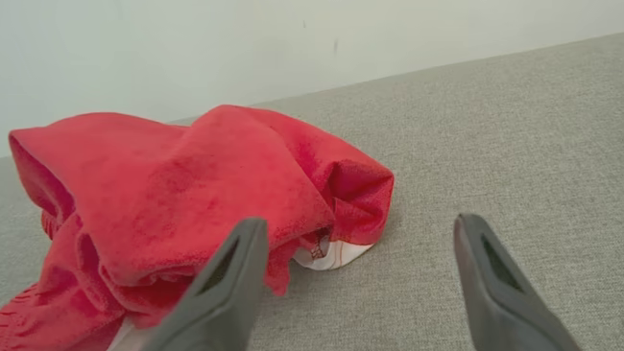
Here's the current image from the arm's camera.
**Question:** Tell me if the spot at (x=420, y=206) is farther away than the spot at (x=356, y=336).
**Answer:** yes

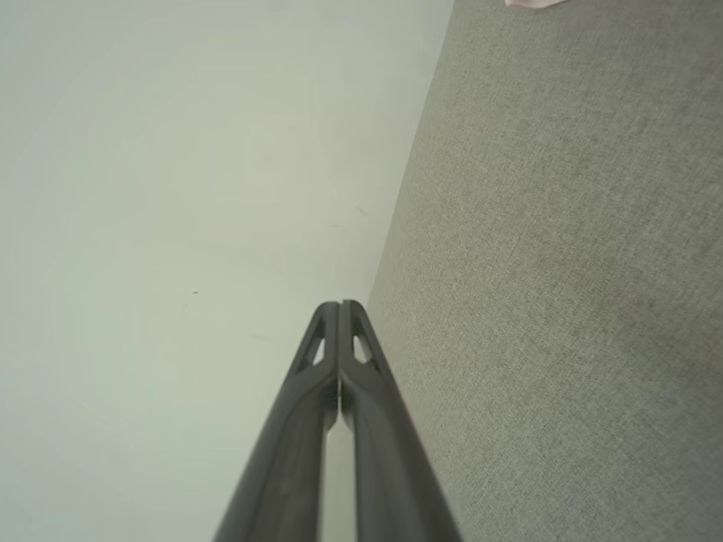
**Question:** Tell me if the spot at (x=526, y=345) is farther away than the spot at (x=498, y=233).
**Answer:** no

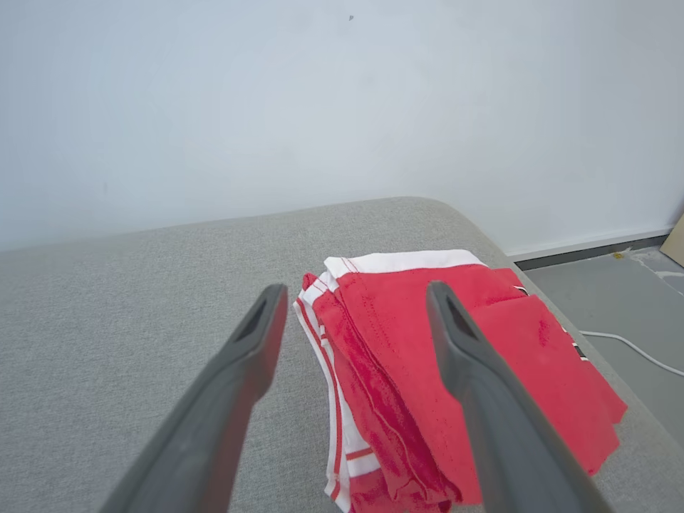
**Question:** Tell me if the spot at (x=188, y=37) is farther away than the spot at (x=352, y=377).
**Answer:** yes

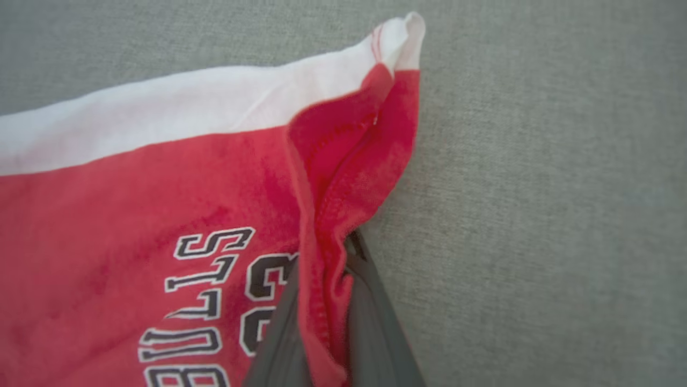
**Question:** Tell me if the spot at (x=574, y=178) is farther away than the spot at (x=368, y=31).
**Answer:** no

